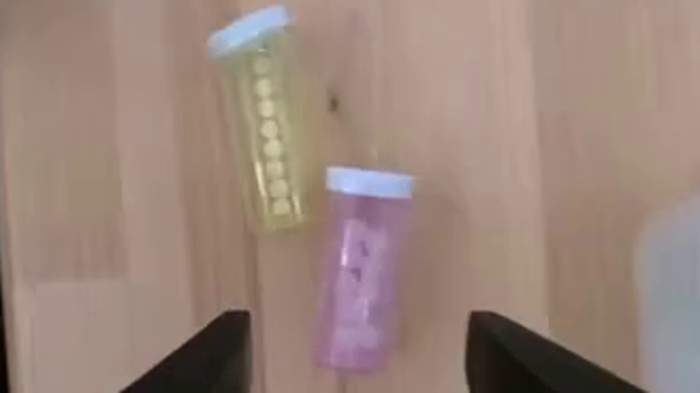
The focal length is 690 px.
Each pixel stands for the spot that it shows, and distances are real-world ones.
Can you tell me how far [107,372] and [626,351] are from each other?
0.173 metres

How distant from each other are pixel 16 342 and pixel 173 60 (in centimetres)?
11.5

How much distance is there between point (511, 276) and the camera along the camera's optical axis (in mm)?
223

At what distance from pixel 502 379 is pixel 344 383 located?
0.140 m

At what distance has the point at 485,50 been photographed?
22.6 centimetres

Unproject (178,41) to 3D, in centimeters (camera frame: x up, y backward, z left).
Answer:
(5.3, -23.5, 5.9)

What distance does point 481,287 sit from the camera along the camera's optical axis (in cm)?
22.4

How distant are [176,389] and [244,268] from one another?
159 mm

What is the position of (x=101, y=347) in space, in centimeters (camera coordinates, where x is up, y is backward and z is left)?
(-5.3, -23.4, 8.7)

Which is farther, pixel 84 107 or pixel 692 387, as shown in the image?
pixel 84 107

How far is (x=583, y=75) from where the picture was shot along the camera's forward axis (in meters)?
0.223

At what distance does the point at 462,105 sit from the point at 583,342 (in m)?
0.085

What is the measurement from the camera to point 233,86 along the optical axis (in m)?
0.232

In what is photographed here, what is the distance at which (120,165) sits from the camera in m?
0.235

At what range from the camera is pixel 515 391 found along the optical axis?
0.090 meters

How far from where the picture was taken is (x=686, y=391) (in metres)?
0.217

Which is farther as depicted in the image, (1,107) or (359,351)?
(1,107)

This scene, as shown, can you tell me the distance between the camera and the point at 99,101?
237 millimetres

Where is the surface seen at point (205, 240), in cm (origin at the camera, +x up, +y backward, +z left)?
(-1.5, -23.2, 4.9)

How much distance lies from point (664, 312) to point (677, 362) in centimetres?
1.6
